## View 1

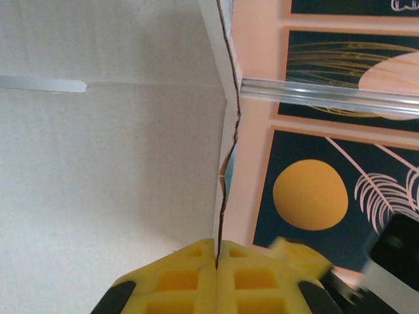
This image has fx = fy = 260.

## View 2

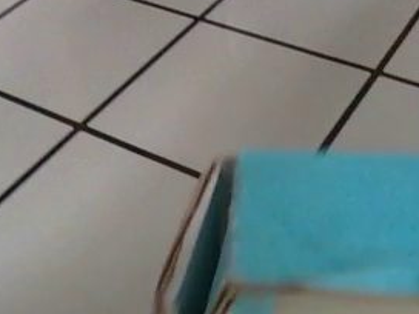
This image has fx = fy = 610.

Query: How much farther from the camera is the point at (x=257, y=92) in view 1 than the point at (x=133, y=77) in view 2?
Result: 0.405 m
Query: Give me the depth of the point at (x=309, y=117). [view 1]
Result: 0.680 m
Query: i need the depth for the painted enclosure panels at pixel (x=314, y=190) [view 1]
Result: 0.656 m
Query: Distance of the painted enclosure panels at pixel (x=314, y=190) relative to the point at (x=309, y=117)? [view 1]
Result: 0.192 m
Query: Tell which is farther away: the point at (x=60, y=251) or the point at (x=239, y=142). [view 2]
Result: the point at (x=239, y=142)
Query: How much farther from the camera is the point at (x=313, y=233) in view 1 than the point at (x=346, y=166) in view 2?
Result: 0.569 m
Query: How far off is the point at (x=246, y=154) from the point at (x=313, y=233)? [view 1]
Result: 0.260 m
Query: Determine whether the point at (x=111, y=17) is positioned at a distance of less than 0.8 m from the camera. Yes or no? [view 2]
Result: yes
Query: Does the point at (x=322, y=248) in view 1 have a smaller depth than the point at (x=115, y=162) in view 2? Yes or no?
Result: no
